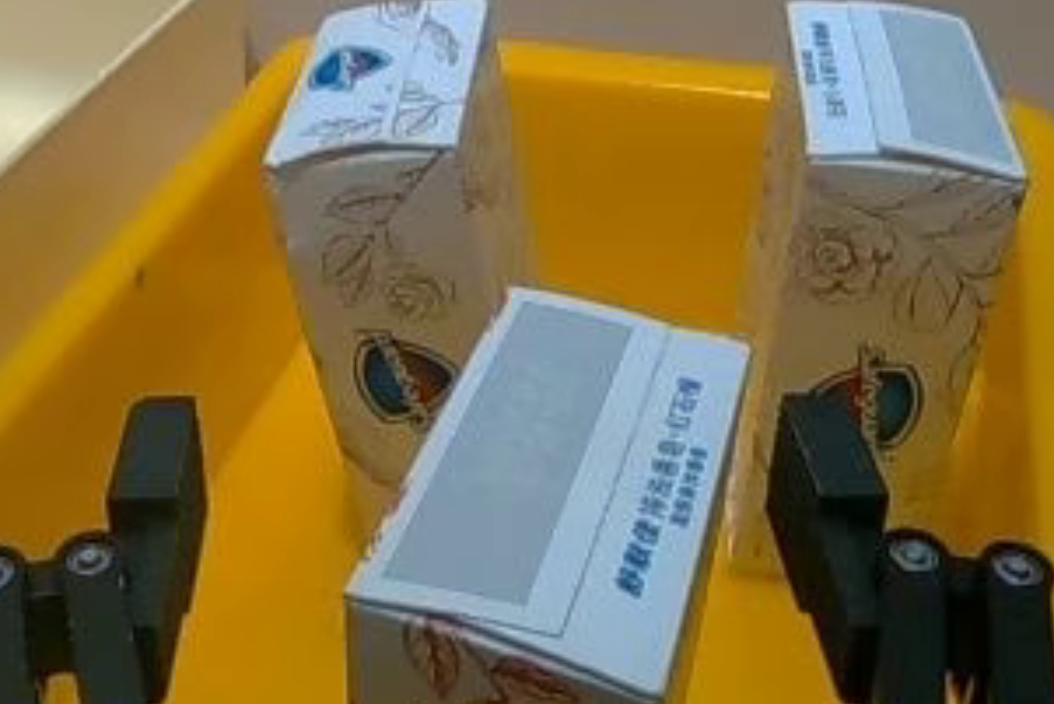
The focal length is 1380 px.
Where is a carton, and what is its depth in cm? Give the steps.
Location: (527, 583)
Edges: (405, 499), (701, 571)
Size in the image = sqrt((701 - 405)^2 + (571 - 499)^2) = 305 px
Physical size ≈ 3.4 cm
Distance from the camera = focal length * physical size / size in the image = 1380 * 3.4 / 305 = 15.4 cm
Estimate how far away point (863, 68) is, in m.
0.243
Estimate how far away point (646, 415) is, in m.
0.170
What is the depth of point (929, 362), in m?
0.236
